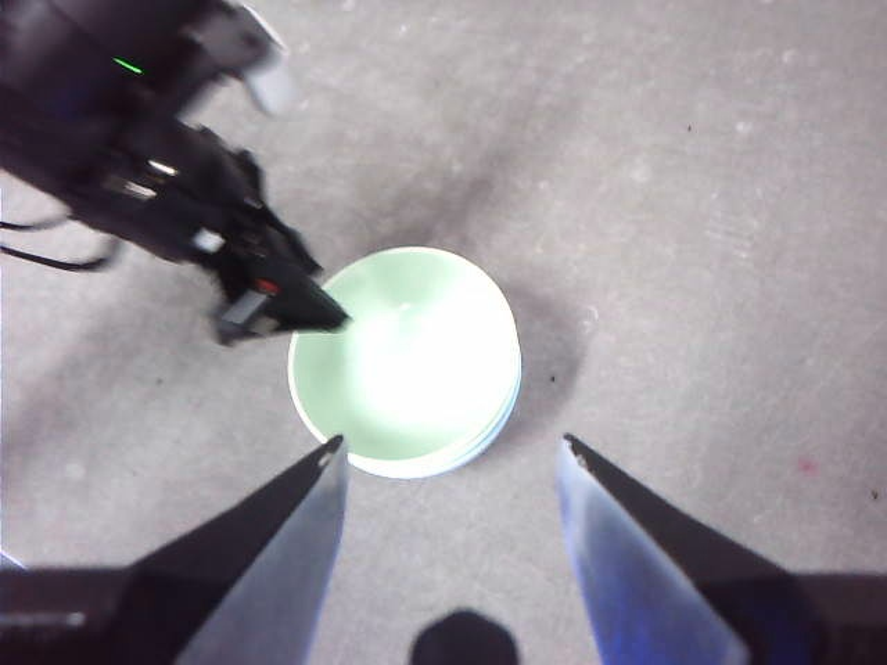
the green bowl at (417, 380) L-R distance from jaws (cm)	2.4 left
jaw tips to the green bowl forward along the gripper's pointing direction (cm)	26.7
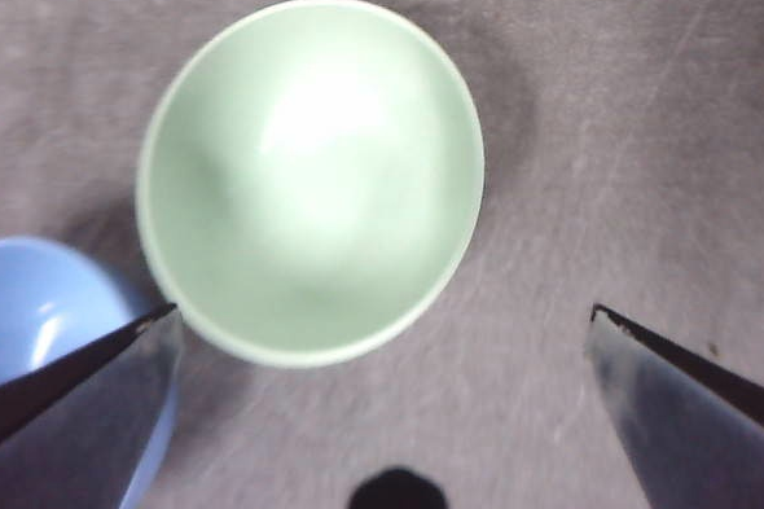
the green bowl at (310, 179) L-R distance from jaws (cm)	3.6 left
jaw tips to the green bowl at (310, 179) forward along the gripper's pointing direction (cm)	14.2
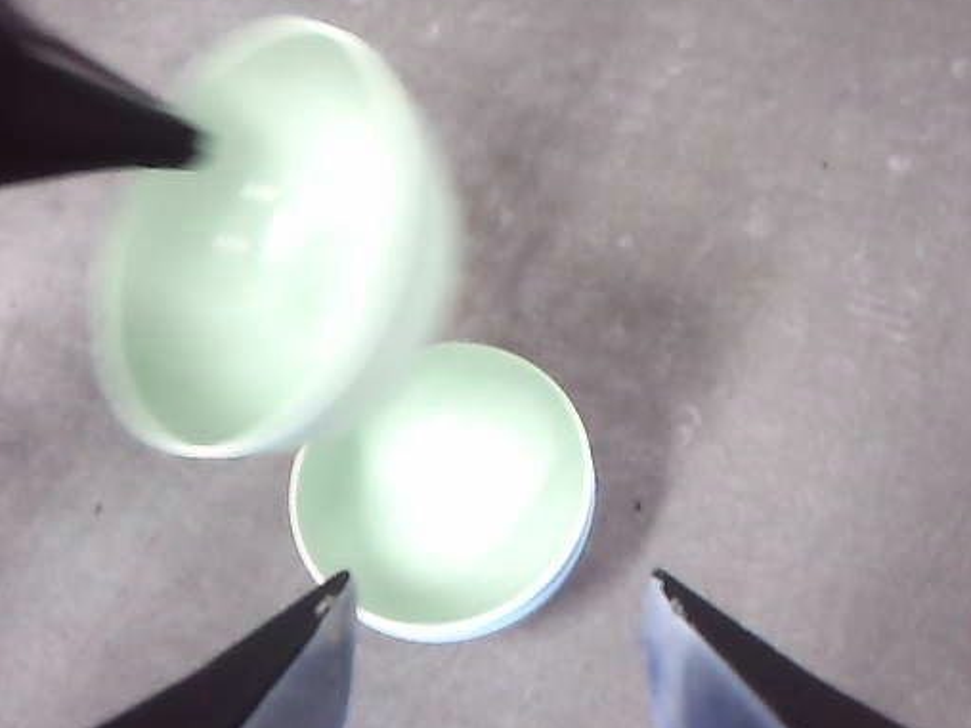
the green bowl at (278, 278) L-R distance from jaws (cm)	8.8 left
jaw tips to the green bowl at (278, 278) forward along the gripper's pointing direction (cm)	22.4
